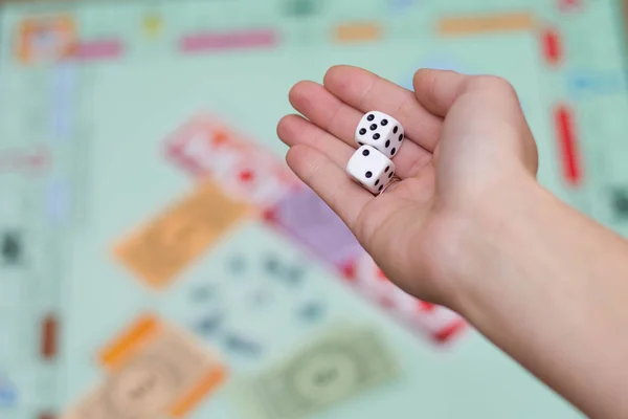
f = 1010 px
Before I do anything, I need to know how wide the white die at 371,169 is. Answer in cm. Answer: 1.5cm.
